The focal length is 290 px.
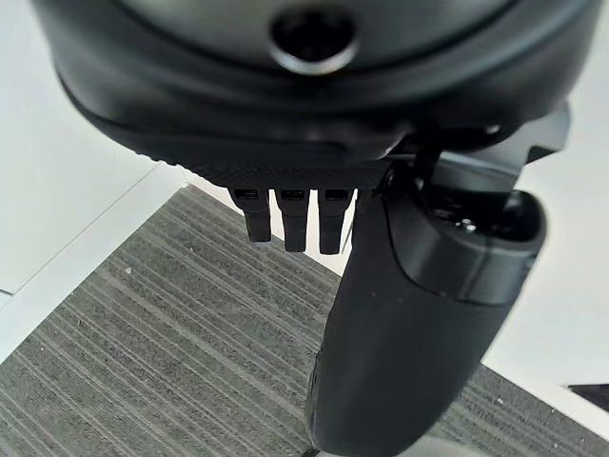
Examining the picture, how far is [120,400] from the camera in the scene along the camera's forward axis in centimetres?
50.8

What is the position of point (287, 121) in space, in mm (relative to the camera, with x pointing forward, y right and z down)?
(56, -6, -23)

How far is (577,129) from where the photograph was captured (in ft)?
0.691

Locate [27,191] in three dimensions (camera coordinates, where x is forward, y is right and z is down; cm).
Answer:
(41.5, -42.3, -6.9)

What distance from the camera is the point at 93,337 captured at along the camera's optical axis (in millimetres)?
543

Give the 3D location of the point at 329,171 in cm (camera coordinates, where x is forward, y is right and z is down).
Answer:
(7.8, 0.3, -1.8)

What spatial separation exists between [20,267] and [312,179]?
62.4 centimetres

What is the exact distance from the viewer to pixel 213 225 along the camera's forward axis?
0.650 m

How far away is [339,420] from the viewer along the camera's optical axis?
9.4 cm

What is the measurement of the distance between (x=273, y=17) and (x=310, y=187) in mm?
46

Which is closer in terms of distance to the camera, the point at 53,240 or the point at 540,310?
the point at 540,310

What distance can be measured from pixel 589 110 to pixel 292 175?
0.782 ft

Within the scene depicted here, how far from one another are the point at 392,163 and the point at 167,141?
0.169 feet

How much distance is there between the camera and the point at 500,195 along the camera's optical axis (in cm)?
6.5

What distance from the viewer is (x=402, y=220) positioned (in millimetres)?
67

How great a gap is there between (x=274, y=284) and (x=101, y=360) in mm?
342

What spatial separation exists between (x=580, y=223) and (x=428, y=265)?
11.65 inches

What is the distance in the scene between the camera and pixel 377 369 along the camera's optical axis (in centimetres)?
8.1

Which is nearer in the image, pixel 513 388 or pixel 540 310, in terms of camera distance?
pixel 540 310

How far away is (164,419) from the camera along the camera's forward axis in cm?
50.3

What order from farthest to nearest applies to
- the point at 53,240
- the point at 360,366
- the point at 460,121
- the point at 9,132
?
the point at 53,240 > the point at 9,132 > the point at 360,366 > the point at 460,121

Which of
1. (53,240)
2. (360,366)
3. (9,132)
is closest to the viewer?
(360,366)
